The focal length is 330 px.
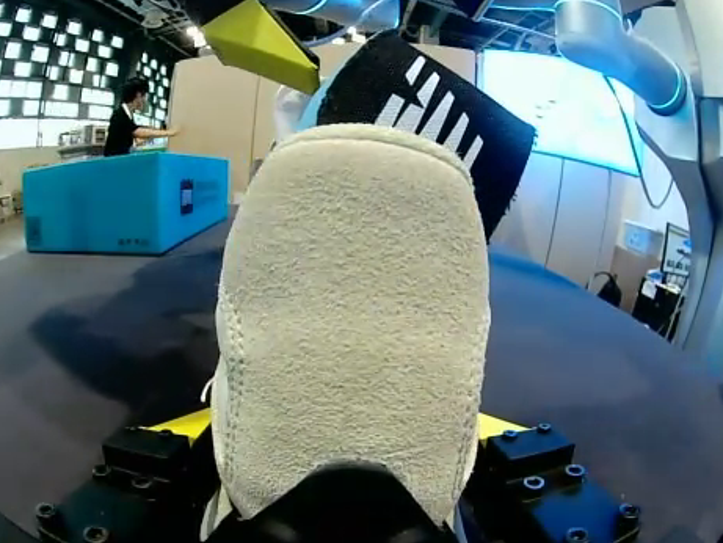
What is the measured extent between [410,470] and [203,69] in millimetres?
2973

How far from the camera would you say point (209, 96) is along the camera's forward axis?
2200mm

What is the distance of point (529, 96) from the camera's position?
1.638 metres

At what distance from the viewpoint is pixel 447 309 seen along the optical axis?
0.246 ft

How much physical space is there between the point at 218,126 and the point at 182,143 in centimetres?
36.1

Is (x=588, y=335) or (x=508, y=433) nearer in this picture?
(x=508, y=433)

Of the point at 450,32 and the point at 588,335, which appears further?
the point at 450,32

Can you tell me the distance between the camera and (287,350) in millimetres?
71

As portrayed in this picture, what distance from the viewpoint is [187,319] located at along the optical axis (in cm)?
23.8

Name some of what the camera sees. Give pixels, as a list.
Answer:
- insole [430,112]

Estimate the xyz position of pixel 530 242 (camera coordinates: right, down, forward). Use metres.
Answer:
(1.313, -0.232, 2.328)

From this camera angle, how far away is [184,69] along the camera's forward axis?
212.0 centimetres

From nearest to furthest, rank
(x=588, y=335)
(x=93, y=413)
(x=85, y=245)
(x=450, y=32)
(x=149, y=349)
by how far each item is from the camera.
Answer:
(x=93, y=413), (x=149, y=349), (x=588, y=335), (x=85, y=245), (x=450, y=32)

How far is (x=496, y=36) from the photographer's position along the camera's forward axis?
11.328 feet

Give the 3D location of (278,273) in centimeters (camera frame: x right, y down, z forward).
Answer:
(-1.9, 0.0, 7.3)

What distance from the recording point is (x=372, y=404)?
70 millimetres

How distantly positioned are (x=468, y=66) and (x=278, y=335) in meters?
2.445

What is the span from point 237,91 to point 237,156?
534 millimetres
